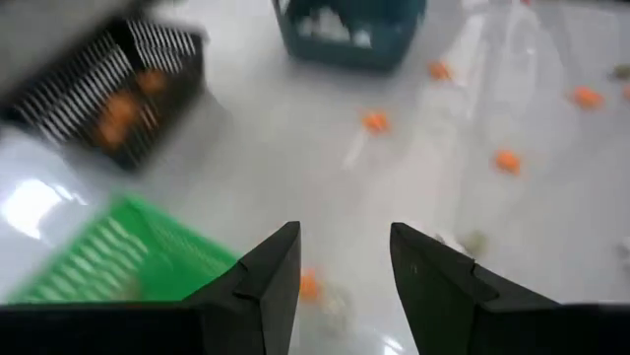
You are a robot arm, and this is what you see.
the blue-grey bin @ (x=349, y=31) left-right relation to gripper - Right
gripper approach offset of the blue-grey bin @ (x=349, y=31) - 32.1cm
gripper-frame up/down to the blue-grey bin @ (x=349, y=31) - 9.3cm up
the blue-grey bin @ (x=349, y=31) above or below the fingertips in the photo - Above
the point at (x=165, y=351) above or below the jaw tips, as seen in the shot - Below
